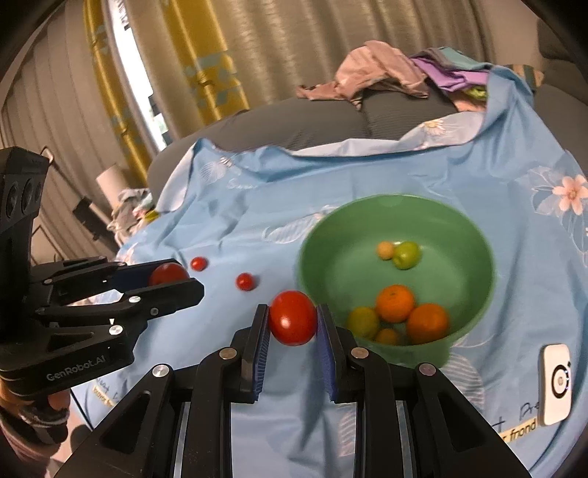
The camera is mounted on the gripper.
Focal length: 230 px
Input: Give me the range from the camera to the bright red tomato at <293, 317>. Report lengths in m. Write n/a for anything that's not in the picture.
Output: Approx. 0.106 metres.
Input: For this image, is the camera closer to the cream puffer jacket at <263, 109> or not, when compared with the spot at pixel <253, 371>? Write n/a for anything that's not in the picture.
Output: n/a
